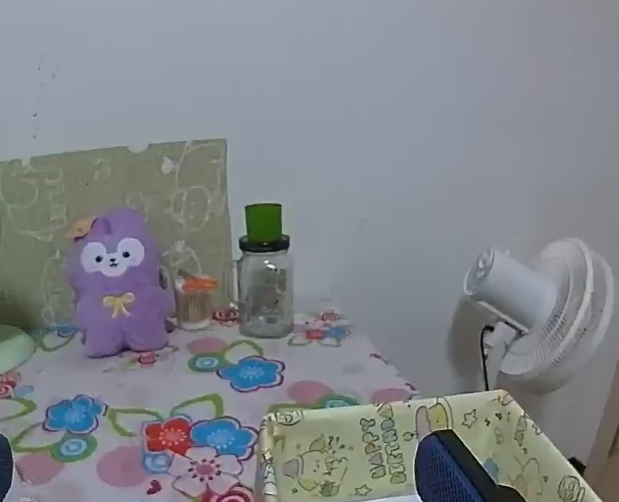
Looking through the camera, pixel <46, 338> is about 672 mm away.
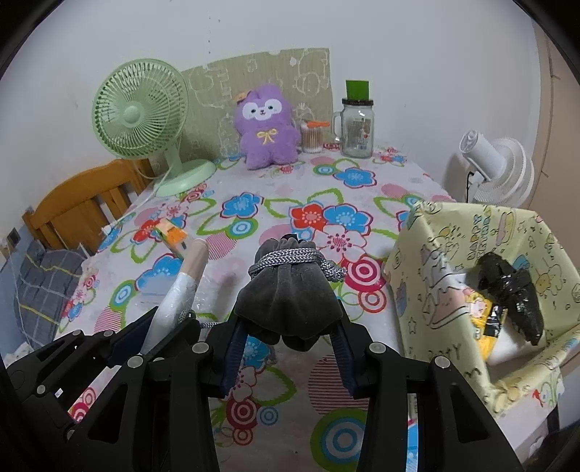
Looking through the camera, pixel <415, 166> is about 431 mm away.
